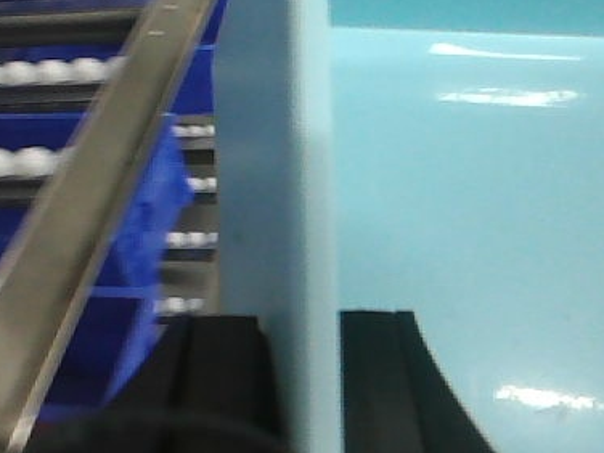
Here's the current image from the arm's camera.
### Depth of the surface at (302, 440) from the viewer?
About 92 millimetres.

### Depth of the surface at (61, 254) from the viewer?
About 554 millimetres.

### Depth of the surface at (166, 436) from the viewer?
About 91 millimetres.

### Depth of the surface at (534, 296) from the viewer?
About 222 millimetres.

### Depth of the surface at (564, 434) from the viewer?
About 224 millimetres.

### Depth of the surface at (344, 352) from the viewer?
About 105 millimetres.

